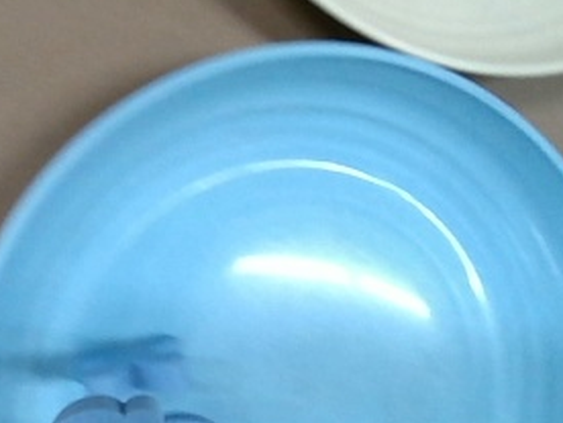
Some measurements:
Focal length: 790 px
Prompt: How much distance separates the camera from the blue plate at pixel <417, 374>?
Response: 24.6cm

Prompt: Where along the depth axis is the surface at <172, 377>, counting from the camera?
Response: 22.0cm

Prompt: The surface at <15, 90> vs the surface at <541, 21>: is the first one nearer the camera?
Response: Yes

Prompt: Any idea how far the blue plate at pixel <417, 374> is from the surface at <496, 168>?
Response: 6.5cm

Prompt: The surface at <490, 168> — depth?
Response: 24.3cm

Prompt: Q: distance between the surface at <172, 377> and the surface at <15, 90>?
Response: 9.1cm

